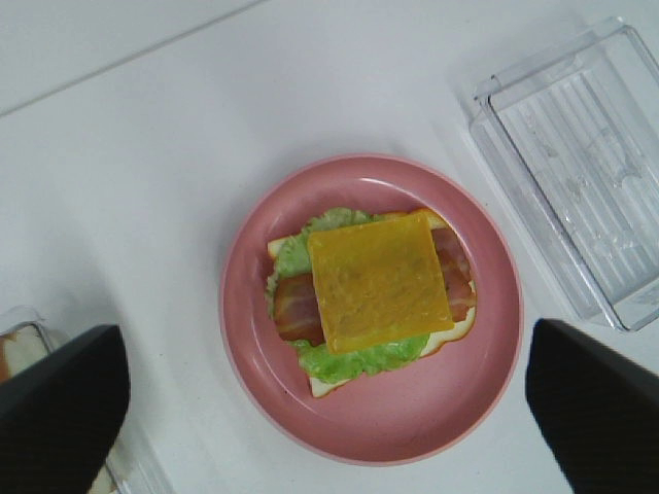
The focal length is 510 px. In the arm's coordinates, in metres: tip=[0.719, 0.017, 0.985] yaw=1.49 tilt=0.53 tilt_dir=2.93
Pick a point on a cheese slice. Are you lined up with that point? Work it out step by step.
Cheese slice: at (378, 280)
Spot straight below the gripper: (293, 326)
Error right in the image ≈ 0.056 m
Error up in the image ≈ 0.031 m
Image right, in the arm's axes = (cos(yaw), sin(yaw)) = (cos(1.49), sin(1.49)) = (0.081, 0.997)
Image up, in the arm's axes = (-sin(yaw), cos(yaw)) = (-0.997, 0.081)
Move = error right × image right + error up × image up = 0.056 × (0.081, 0.997) + 0.031 × (-0.997, 0.081) = (-0.026, 0.058) m
Target = tip + move = (0.719, 0.017) + (-0.026, 0.058) = (0.693, 0.075) m
Distance to move = √((-0.026)² + 0.058²) = 0.064 m
Lined up (within 0.02 m)? 0.064 ≥ 0.02, so no
